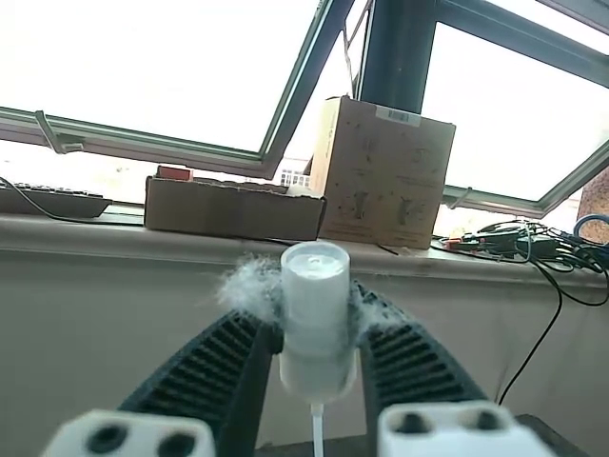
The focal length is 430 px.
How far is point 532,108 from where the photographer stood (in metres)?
0.93

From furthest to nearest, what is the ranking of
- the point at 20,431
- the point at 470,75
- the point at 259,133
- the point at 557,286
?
1. the point at 259,133
2. the point at 470,75
3. the point at 557,286
4. the point at 20,431

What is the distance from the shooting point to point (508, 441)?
2.83 inches

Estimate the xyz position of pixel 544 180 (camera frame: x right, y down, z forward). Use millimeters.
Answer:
(630, -123, 1131)

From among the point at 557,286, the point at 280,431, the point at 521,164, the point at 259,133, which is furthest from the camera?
the point at 521,164

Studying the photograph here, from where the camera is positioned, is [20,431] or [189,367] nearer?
[189,367]

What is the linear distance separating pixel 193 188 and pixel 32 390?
10.18 inches

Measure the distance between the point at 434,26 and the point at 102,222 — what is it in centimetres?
55.4

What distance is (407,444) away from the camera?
72 mm

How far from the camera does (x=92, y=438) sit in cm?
7.4

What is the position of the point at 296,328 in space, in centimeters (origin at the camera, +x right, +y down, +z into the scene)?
(-0.2, 2.8, 12.0)

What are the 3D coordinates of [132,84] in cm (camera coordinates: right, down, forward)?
(-32.1, -26.7, 80.6)

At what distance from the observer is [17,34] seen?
27.28 inches

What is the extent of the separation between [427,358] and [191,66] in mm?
815

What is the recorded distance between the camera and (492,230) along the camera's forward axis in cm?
69.3

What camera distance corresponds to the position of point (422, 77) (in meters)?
0.67

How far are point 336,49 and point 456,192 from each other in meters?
0.49

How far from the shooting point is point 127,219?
0.48 m

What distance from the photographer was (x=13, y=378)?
42.4 cm

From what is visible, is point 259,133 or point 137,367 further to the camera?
point 259,133

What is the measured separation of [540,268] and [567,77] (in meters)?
0.49

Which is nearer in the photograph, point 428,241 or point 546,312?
point 428,241

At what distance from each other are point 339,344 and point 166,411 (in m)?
0.05
